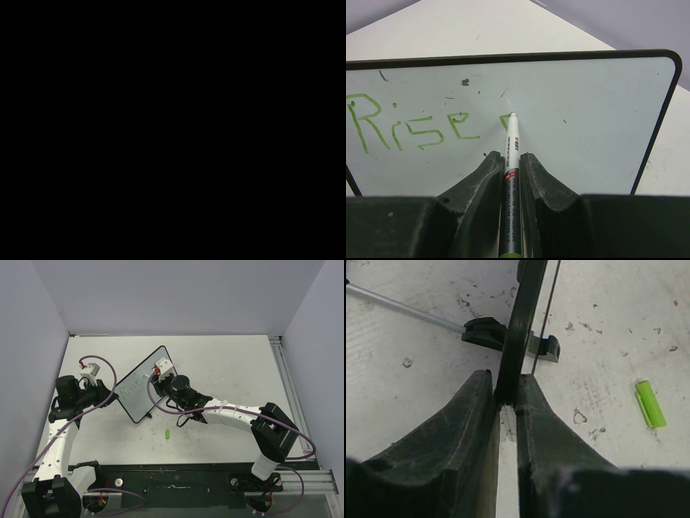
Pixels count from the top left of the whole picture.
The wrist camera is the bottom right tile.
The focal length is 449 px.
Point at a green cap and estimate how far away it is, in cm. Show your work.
Position in the image: (648, 404)
Endpoints: (640, 381), (658, 427)
Size in the image = √((658 − 640)² + (427 − 381)²) = 49 px
True size ≈ 4.2 cm
Distance from the camera = focal length × true size ÷ size in the image = 449 × 4.2 ÷ 49 = 38.5 cm
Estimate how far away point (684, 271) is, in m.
0.44
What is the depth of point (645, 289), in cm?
41.1
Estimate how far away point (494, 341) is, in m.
0.32
